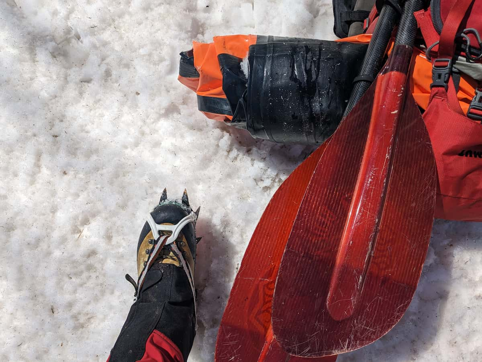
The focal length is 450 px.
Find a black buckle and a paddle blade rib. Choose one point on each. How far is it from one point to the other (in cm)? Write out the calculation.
Black buckle: pixel (441, 73), depth ≈ 67.8 cm
Paddle blade rib: pixel (358, 227), depth ≈ 73.2 cm
Difference across the image ≈ 26.4 cm
Depth difference = 73.2 - 67.8 = 5.4 cm
Straight-line distance = sqrt(difference across the image^2 + depth difference^2) = sqrt(26.4^2 + 5.4^2) = 26.9 cm
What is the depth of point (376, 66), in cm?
71.9
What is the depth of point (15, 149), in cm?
90.1
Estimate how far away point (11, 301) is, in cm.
87.3
